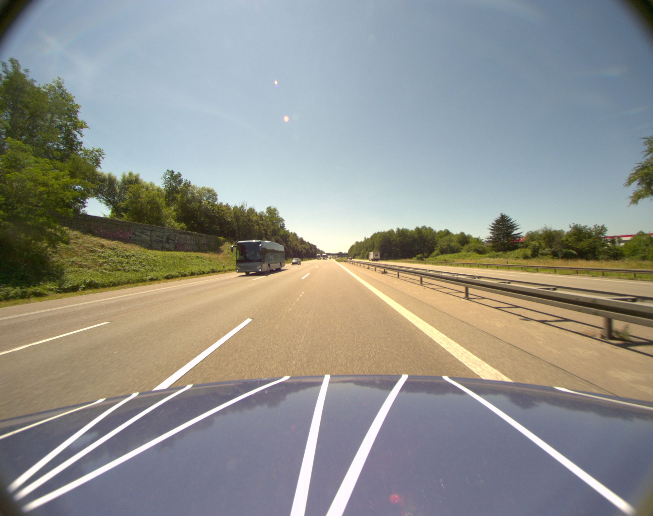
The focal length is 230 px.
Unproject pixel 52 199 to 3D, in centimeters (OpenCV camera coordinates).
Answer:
(-1894, -419, 1579)

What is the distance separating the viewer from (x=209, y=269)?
2808cm

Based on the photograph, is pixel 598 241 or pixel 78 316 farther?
pixel 598 241

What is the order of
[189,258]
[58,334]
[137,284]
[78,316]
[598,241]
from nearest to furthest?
1. [58,334]
2. [78,316]
3. [137,284]
4. [189,258]
5. [598,241]

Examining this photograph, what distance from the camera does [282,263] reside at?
1234 inches

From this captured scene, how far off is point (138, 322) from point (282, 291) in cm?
602

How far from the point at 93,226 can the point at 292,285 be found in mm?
21897

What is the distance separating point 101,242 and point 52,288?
10.0 metres

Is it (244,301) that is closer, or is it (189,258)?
(244,301)

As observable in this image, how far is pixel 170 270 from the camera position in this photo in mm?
21989

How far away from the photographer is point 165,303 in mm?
9178

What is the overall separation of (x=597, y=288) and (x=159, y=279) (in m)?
28.9

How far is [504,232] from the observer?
76.0 m

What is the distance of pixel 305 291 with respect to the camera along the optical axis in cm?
1140

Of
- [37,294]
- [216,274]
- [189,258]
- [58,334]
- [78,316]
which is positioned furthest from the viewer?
[189,258]

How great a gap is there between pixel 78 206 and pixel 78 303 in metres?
18.7

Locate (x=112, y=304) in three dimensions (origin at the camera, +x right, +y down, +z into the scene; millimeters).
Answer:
(-8716, 1795, 9277)

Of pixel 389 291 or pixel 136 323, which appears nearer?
pixel 136 323

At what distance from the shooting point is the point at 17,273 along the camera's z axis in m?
12.4

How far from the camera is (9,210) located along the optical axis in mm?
14267

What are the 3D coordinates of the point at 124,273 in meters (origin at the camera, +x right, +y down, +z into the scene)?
(-16.04, 1.02, 18.06)

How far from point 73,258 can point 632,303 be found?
2994 centimetres

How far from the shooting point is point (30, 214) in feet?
43.6
